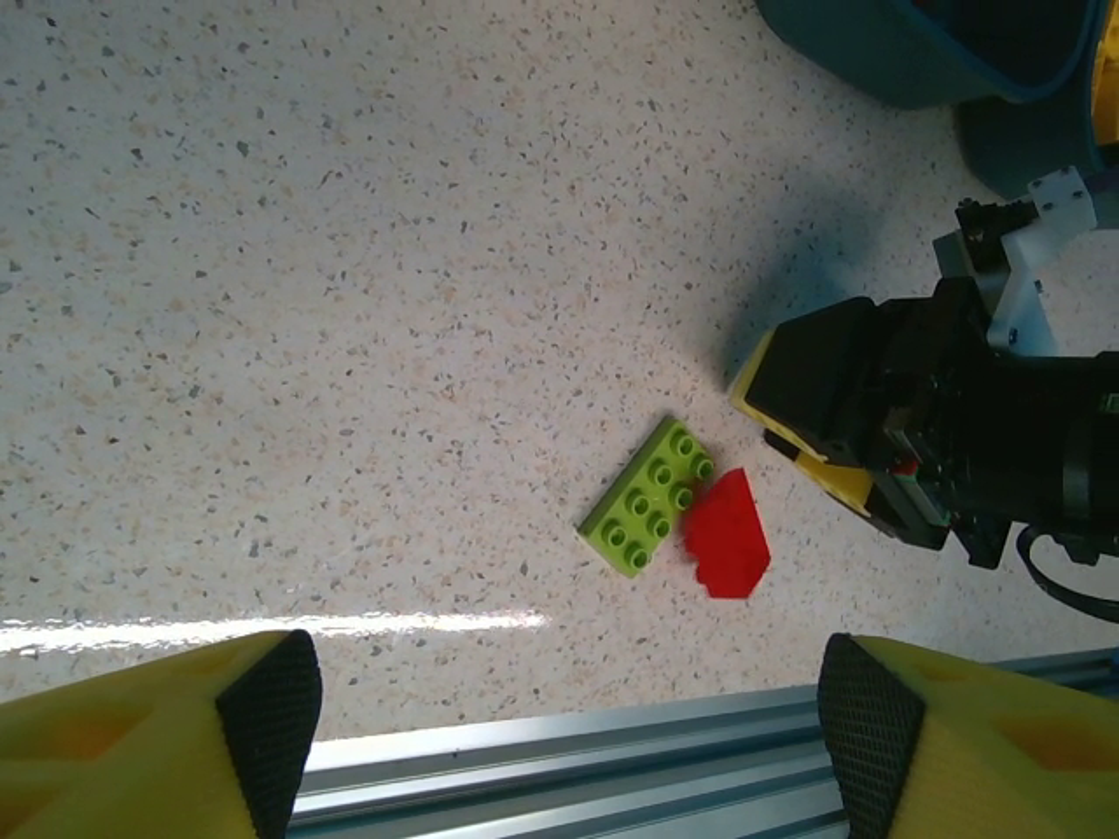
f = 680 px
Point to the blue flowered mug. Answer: I can't find the blue flowered mug in this picture.
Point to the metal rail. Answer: (700, 769)
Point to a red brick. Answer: (724, 533)
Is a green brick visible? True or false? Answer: True.
